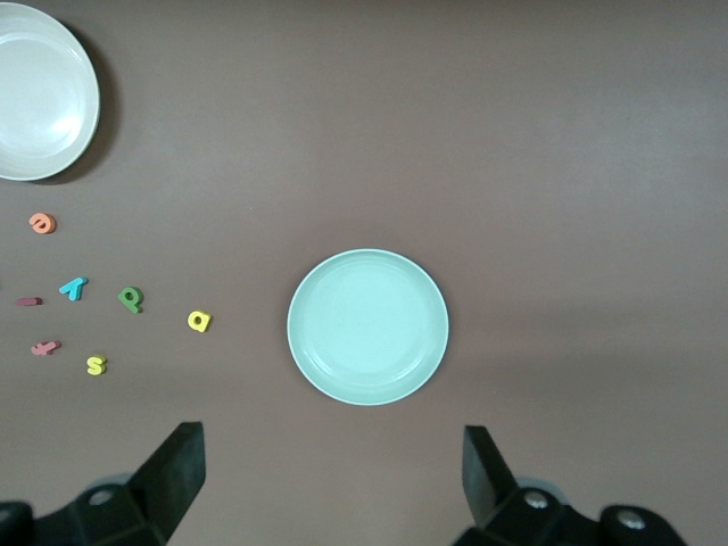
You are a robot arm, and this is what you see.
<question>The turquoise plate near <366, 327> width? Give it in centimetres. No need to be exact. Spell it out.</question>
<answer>Twenty centimetres.</answer>
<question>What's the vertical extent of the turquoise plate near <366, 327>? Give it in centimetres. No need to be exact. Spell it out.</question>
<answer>Two centimetres.</answer>
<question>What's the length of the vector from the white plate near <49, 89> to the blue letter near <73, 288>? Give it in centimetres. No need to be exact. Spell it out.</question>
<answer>Twenty-four centimetres.</answer>
